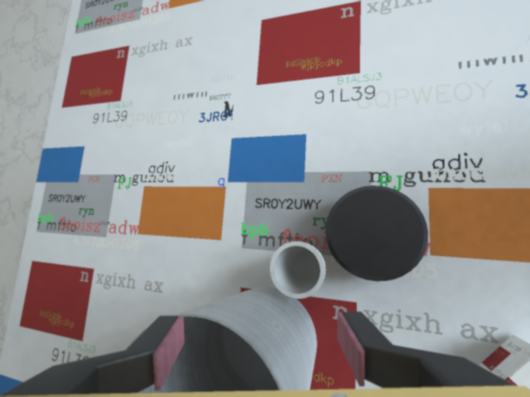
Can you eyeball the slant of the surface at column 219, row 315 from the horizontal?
about 89 degrees
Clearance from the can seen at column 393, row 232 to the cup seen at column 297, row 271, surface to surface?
about 0.3 inches
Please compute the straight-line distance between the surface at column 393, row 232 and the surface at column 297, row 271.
about 4.0 inches
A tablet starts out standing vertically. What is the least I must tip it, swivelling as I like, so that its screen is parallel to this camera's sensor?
about 70 degrees
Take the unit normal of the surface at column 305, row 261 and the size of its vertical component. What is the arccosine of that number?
about 0 degrees
